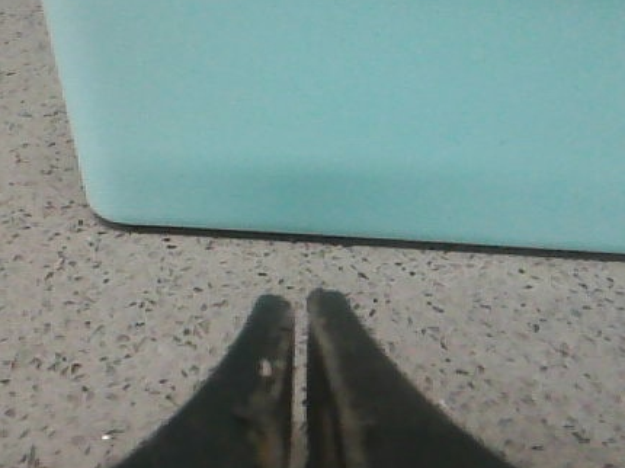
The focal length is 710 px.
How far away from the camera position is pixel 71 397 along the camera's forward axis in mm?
156

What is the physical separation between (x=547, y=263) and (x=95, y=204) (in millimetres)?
126

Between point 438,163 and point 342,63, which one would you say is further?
point 438,163

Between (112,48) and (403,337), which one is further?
(403,337)

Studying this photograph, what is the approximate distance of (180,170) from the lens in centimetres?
17.8

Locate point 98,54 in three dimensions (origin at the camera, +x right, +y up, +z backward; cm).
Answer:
(-4.7, 3.9, -15.5)

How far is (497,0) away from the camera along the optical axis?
0.482 feet

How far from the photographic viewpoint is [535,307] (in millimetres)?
192

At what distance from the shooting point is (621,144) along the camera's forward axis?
0.571 feet

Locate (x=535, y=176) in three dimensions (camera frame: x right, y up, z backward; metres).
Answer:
(0.056, 0.015, -0.181)

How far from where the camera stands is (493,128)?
17.0 cm

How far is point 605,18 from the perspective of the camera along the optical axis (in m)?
0.150

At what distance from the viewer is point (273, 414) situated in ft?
0.255

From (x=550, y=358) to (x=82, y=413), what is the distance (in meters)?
0.109

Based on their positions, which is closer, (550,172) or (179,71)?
(179,71)

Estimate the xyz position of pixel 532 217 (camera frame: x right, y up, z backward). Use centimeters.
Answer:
(5.8, 0.5, -19.2)

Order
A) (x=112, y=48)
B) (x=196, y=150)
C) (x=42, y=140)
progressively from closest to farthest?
1. (x=112, y=48)
2. (x=196, y=150)
3. (x=42, y=140)

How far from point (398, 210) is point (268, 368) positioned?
0.107 meters

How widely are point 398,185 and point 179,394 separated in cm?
7.3

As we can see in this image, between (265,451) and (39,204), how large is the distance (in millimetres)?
154

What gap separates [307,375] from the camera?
10.6cm

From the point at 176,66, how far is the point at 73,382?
7.3cm

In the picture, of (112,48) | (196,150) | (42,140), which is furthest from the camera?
(42,140)
